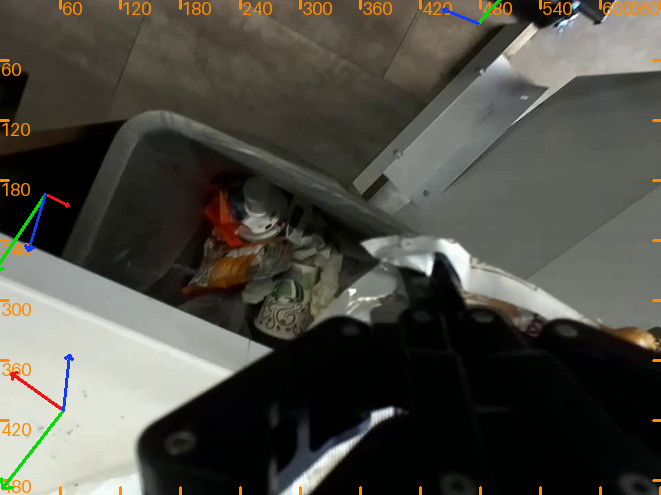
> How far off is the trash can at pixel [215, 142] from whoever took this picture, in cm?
51.1cm.
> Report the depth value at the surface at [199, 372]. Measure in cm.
The camera is 23.1cm from the surface at [199, 372].
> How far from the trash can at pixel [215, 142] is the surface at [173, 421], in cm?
roughly 45.0cm
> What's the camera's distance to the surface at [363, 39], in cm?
That's 99.8cm.
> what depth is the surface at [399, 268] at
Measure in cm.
16.5cm or so.
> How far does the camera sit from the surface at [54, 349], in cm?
Depth: 22.3cm.
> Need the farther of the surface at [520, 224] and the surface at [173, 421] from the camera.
Farther: the surface at [520, 224]
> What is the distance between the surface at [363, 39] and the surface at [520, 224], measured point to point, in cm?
roughly 56.3cm
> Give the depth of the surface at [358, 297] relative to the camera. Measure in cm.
It's about 18.5cm away.
